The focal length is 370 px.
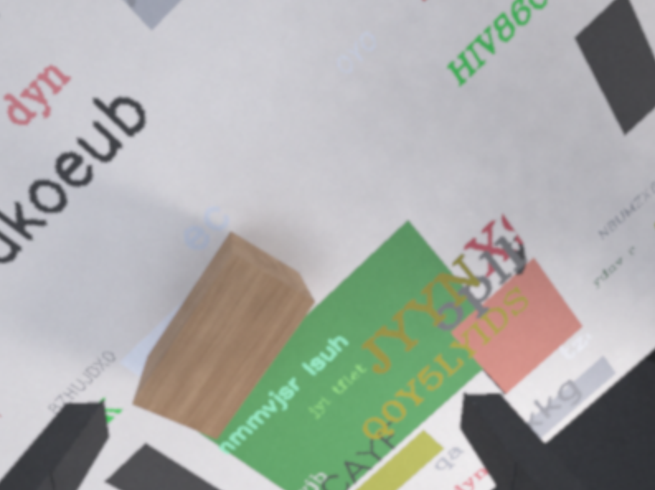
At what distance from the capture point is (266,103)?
13.0cm

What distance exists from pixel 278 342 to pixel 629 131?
0.577ft

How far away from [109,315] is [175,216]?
0.153ft

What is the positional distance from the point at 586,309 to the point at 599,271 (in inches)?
0.79

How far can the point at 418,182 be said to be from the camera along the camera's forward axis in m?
0.155

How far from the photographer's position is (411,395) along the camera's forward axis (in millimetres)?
186

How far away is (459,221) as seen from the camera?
0.165 m

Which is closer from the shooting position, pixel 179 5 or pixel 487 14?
pixel 179 5

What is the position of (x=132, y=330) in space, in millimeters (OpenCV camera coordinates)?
(-76, 34, 140)

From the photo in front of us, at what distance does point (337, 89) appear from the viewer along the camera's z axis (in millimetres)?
135

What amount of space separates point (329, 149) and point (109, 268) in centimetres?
9.3

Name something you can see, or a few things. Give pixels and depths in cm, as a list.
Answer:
- block [223, 337]: 12.1 cm

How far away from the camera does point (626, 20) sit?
0.159 metres

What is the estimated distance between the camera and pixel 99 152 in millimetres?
119

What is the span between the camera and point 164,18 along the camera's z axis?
0.114 metres

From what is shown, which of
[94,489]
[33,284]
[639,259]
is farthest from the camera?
[639,259]

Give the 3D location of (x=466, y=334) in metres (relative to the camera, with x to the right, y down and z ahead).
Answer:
(0.065, 0.042, 0.184)

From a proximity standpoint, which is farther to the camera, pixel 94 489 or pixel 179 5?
pixel 94 489
